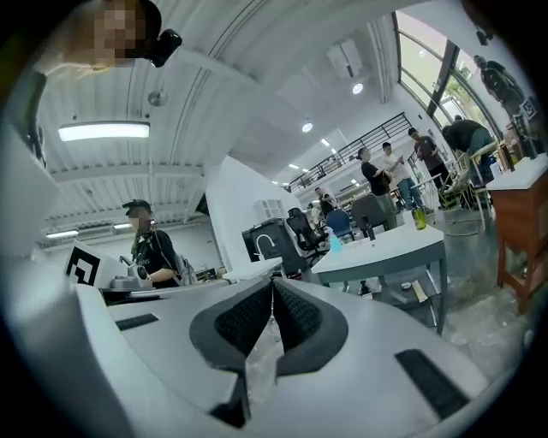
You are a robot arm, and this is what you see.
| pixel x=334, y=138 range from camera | 604.2 cm |
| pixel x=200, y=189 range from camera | 262.9 cm |
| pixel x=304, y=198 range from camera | 680.8 cm |
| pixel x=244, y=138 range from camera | 534.6 cm |
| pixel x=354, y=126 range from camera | 488.0 cm |
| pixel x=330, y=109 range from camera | 477.8 cm |
